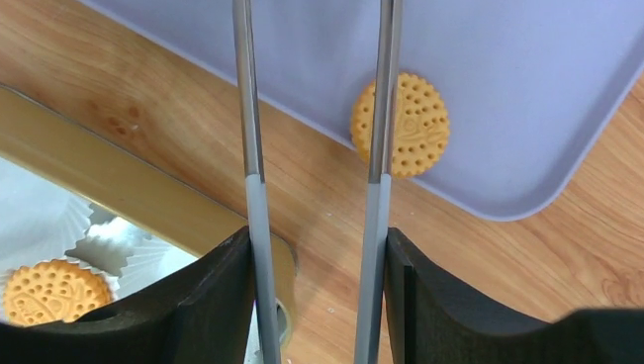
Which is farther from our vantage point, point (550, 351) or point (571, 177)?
point (571, 177)

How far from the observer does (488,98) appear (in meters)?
0.21

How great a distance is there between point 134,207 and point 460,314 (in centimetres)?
13.5

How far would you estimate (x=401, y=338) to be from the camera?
0.10m

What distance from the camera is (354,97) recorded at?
0.20m

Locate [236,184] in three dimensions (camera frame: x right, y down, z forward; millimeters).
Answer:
(-43, 1, 218)

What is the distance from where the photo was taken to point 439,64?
203mm

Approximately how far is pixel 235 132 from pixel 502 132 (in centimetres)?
13.4

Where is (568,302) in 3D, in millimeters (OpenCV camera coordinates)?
(146, 71, 245)

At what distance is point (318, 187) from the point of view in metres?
0.22

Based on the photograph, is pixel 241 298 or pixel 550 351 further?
pixel 241 298

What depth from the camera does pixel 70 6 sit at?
193 mm

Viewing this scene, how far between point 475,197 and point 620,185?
8.5 centimetres

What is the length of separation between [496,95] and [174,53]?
0.513 feet

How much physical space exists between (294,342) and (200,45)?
0.544 feet

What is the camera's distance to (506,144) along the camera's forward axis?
21.4cm

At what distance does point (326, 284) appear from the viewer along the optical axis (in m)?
0.23

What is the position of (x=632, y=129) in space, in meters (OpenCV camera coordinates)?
(0.166, -0.028, 0.219)

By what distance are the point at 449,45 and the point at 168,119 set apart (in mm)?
140

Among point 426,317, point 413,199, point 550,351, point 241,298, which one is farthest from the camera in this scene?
point 413,199

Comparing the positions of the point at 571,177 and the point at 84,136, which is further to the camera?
the point at 571,177

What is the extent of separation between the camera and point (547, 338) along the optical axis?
39 millimetres

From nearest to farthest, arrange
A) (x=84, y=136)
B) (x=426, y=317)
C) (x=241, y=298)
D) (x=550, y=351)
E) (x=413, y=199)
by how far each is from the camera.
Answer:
(x=550, y=351)
(x=426, y=317)
(x=241, y=298)
(x=84, y=136)
(x=413, y=199)
